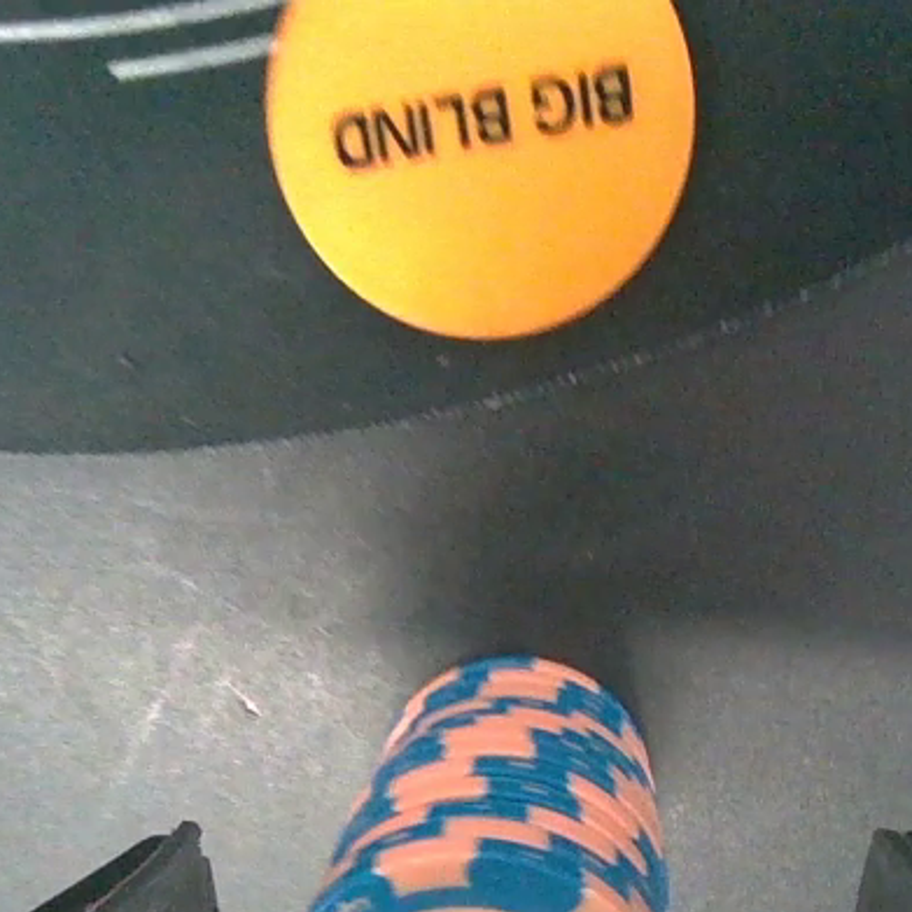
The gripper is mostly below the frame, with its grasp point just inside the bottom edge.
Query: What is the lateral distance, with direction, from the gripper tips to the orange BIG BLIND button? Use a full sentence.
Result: To line the gripper up with the orange BIG BLIND button, it needs to move 0.3 in to the left.
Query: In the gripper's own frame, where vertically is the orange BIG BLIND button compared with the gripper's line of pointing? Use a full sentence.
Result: To line the gripper up with the orange BIG BLIND button in its own frame, it must move 2.7 in up.
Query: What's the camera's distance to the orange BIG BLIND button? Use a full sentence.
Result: The range from the camera to the orange BIG BLIND button is 4.1 in.
